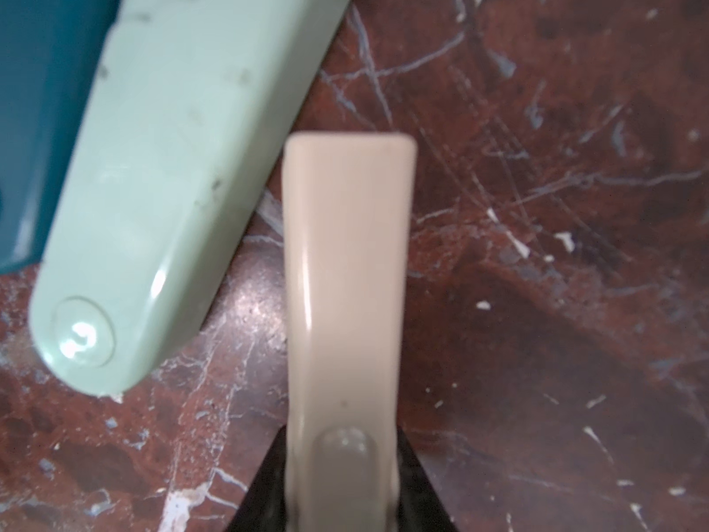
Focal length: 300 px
depth of the spot at x=254, y=422 Approximately 0.097 m
Depth estimate for the spot at x=223, y=198, please. Approximately 0.062 m
From where the camera is, is the spot at x=680, y=62 the more distant one compared to the spot at x=18, y=364? No
How far does the spot at x=564, y=148 lie from the point of view of this shot? Approximately 0.077 m
At what distance from the camera does the spot at x=587, y=237 appear? Approximately 0.081 m
